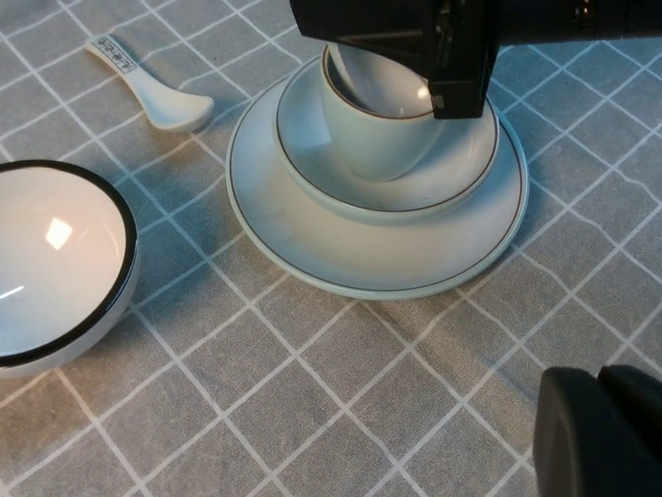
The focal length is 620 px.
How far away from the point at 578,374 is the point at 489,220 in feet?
0.86

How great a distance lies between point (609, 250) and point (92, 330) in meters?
0.29

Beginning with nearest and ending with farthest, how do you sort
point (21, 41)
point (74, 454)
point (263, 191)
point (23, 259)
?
point (74, 454)
point (23, 259)
point (263, 191)
point (21, 41)

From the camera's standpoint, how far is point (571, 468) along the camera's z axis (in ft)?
0.29

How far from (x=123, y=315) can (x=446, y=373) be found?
176mm

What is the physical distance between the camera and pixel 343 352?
33.3cm

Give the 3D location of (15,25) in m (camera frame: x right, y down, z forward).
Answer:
(-0.223, -0.158, 0.450)

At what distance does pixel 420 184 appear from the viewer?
0.37m

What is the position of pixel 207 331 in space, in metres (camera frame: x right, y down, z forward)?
(-0.067, 0.045, 0.338)

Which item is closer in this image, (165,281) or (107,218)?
(107,218)

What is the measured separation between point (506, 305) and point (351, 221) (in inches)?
3.94

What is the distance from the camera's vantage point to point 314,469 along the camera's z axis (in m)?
0.30

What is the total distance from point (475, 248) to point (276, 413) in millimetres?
144

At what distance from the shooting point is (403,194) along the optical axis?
1.219ft

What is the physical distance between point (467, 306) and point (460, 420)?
65 millimetres

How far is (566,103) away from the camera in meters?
0.43

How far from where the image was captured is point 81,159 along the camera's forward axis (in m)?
0.39

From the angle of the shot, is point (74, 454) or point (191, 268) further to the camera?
point (191, 268)

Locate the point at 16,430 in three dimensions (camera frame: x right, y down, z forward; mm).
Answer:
(-153, 88, 307)

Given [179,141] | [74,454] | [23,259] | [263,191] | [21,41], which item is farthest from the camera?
[21,41]

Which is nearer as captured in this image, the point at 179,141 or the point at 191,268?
the point at 191,268

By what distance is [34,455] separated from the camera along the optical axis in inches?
11.86

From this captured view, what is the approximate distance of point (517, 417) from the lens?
1.043ft
